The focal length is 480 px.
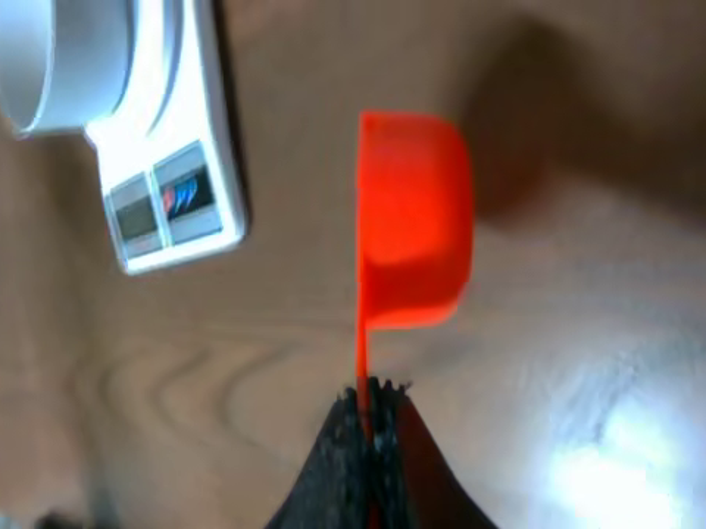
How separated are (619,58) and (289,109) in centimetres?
16.0

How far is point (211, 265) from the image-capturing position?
319mm

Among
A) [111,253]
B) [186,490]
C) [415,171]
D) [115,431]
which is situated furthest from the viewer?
[115,431]

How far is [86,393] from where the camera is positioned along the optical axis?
1.626ft

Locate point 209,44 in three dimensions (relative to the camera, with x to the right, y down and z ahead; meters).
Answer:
(-0.084, -0.129, 0.279)

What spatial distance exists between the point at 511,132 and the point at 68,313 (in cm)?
50.5

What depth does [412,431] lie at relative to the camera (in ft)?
0.24

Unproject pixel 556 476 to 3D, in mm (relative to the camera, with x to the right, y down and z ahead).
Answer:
(76, 79, 177)

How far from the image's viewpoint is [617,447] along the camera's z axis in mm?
162

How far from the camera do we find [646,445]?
156 millimetres

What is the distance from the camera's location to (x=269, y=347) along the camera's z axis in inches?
11.23

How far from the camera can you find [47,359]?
572 millimetres

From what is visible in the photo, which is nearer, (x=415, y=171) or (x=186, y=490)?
(x=415, y=171)

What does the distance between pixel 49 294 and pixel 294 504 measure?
1.947 ft

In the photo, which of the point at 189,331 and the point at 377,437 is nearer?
the point at 377,437

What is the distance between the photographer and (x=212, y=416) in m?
0.33

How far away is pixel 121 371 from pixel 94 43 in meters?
0.28

